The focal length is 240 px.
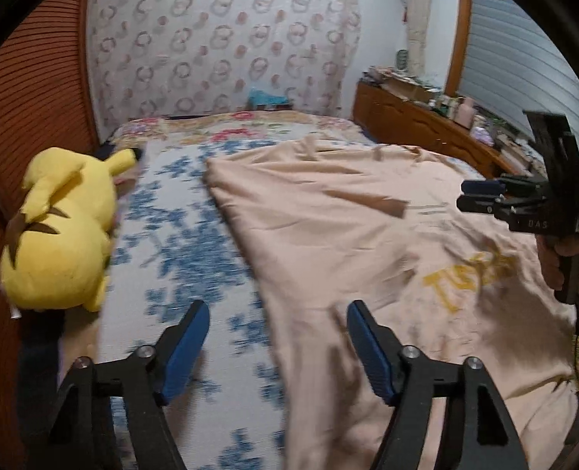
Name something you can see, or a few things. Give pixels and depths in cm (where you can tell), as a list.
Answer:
- peach T-shirt (361, 236): 20.5 cm
- yellow plush toy (63, 236)
- cluttered wooden dresser (419, 124): 140.6 cm
- blue-and-white bedspread (179, 236): 18.6 cm

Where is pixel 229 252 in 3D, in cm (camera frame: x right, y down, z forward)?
(-4.6, 1.4, 18.2)

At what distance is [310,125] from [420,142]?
0.842 m

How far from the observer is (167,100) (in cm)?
154.8

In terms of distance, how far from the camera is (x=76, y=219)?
31.5cm

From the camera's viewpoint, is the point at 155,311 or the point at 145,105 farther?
the point at 145,105

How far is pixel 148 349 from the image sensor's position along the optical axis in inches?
2.66

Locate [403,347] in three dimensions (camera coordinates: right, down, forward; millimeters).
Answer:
(43, 42, 76)

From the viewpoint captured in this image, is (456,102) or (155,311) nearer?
(155,311)

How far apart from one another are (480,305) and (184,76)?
83.20 inches

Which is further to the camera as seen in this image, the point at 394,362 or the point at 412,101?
the point at 412,101

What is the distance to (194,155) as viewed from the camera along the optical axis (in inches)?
11.31

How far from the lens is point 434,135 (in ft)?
4.299

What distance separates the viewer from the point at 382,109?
171.7 centimetres

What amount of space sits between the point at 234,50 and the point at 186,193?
1.915 m

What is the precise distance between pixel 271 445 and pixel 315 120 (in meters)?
1.498

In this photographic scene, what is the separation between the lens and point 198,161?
277 mm

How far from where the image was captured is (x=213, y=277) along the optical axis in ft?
0.537
